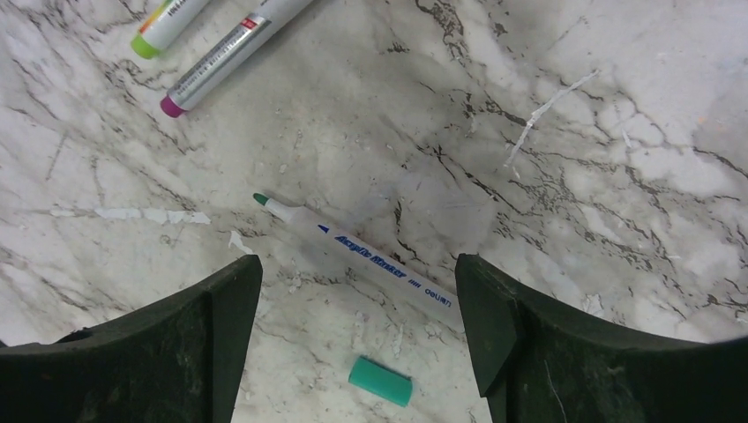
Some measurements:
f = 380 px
Tool tip moves 80 mm along its heading. Still short of the silvery-white pen at pixel <258, 26> afterwards?
=> No.
Determine the axial distance between the fingertips and the yellow cap. Use mm.
=> 64 mm.
How far across, left or right, is the white pen at pixel <388, 273> from the jaws (mm)?
=> 12 mm to the right.
Left or right: which way must the jaws travel to line up with the silvery-white pen at pixel <258, 26>?
=> Left.
What is the lateral distance, with direction, from the gripper tips to the yellow cap (mm)?
=> 83 mm to the left.
